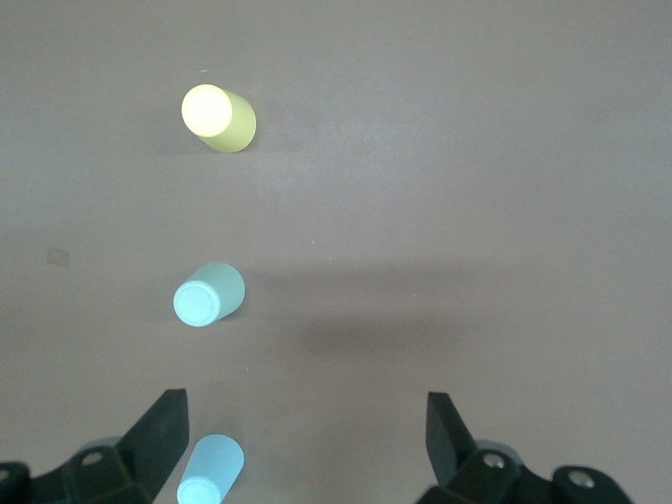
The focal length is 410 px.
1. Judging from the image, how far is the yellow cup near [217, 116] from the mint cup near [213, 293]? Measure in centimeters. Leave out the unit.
20.1
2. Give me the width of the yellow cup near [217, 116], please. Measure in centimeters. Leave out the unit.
6.3
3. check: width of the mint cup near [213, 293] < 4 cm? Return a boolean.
false
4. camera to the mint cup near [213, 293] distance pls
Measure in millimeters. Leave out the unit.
476
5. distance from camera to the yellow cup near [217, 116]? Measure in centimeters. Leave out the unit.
44.7
